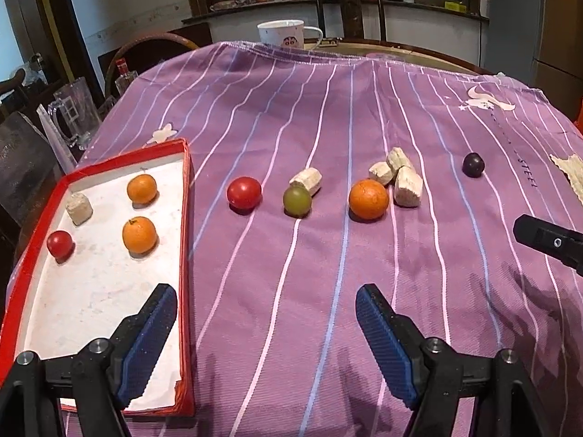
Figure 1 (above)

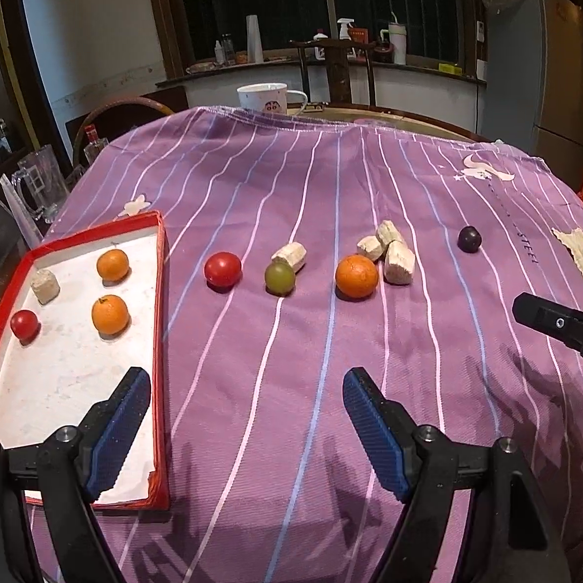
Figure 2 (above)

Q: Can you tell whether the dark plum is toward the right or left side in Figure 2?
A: right
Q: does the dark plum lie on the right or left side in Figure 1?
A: right
